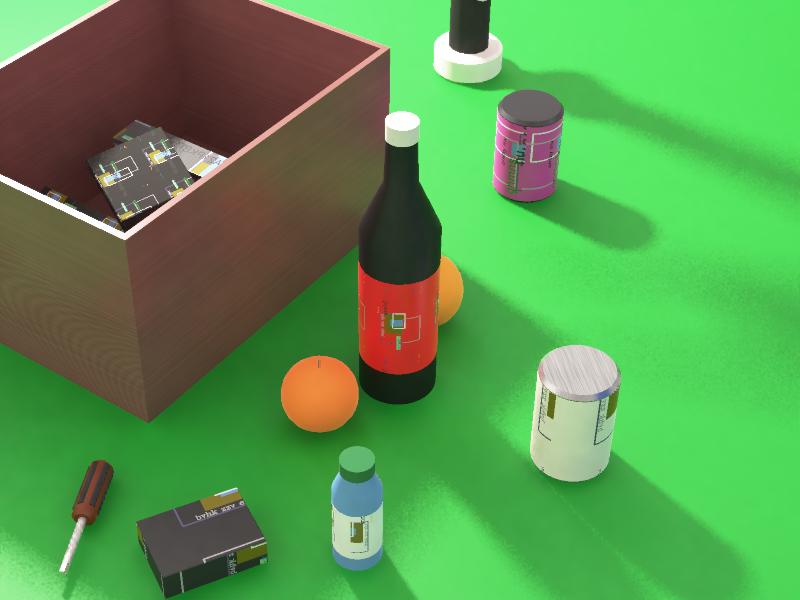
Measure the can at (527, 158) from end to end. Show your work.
Real span ≈ 12.6 cm
Endpoints: (524, 202), (532, 90)
Span in the image = √((532 - 524)² + (202 - 90)²) = 112 px
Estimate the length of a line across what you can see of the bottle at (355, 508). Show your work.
Real span ≈ 4.2 cm
Endpoints: (332, 508), (382, 508)
Span in the image = 382 - 332 = 50 px
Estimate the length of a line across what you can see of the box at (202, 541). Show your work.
Real span ≈ 9.6 cm
Endpoints: (148, 561), (255, 522)
Span in the image = √((255 - 148)² + (561 - 522)²) = 114 px
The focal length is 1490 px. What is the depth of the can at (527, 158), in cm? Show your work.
Distance = focal length · real span / span in the image = 1490 · 12.6 / 112 = 167.6 cm
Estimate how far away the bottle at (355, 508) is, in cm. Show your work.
Distance = focal length · real span / span in the image = 1490 · 4.2 / 50 = 125.2 cm
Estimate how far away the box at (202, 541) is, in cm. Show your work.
Distance = focal length · real span / span in the image = 1490 · 9.6 / 114 = 125.5 cm
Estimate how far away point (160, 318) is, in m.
1.37
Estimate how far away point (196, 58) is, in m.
1.71
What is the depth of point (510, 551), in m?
1.30
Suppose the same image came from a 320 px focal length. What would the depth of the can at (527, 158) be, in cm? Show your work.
Distance = focal length · real span / span in the image = 320 · 12.6 / 112 = 36.0 cm
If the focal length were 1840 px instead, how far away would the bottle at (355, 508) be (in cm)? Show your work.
Distance = focal length · real span / span in the image = 1840 · 4.2 / 50 = 154.6 cm
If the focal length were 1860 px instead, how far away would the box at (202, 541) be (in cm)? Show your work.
Distance = focal length · real span / span in the image = 1860 · 9.6 / 114 = 156.6 cm
